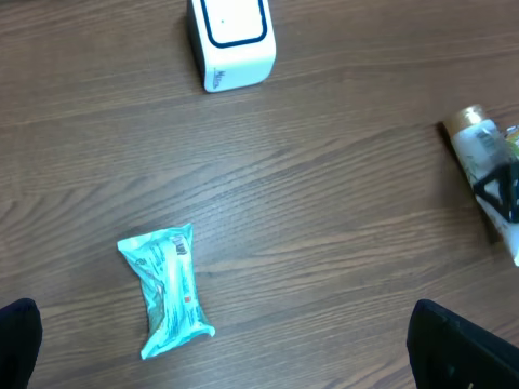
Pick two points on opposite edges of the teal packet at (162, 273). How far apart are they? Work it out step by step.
True size ≈ 12.2 cm
Edges: (153, 232), (178, 345)
Apparent size = √((178 − 153)² + (345 − 232)²) = 116 px
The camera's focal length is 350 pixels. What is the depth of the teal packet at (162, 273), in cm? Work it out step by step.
Depth = focal length × true size ÷ apparent size = 350 × 12.2 ÷ 116 = 36.8 cm
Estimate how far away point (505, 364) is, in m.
0.06
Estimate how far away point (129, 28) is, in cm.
45.8
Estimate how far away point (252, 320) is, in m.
0.41
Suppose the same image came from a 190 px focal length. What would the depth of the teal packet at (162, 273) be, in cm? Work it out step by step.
Depth = focal length × true size ÷ apparent size = 190 × 12.2 ÷ 116 = 20.0 cm
